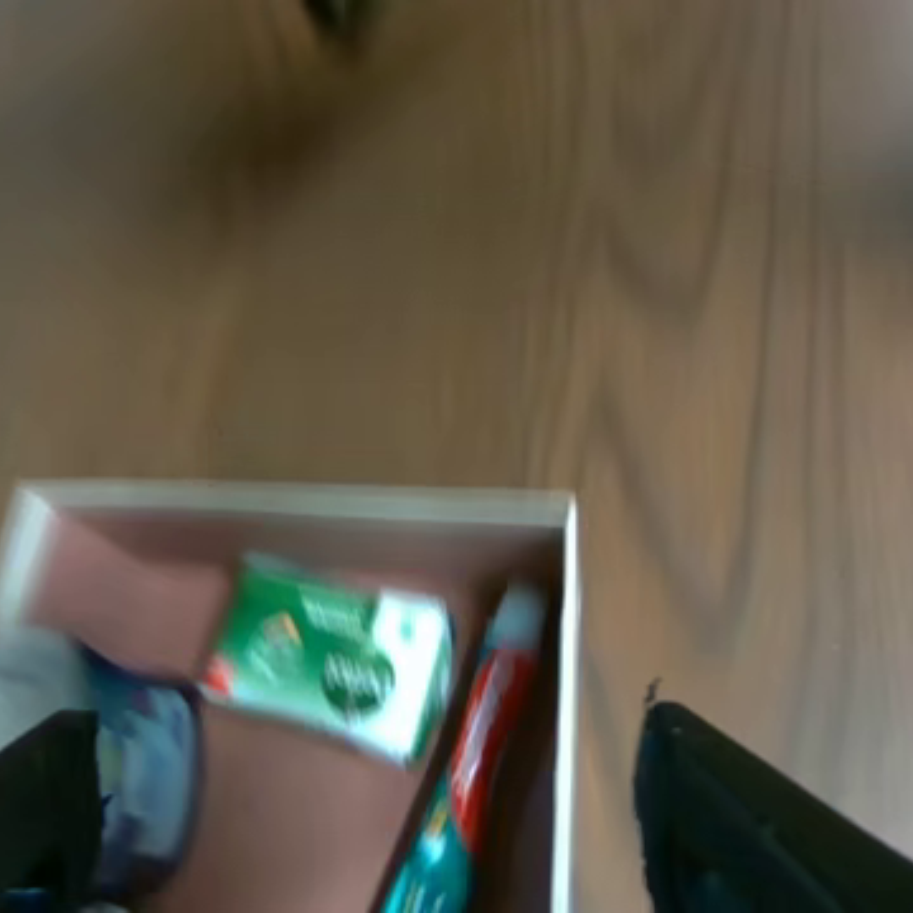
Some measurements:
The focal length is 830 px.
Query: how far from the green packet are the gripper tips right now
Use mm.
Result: 215mm
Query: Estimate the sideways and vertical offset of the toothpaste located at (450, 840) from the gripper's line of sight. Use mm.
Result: Right: 34mm, then down: 168mm
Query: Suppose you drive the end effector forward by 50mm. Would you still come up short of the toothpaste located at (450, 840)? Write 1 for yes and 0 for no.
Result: 1
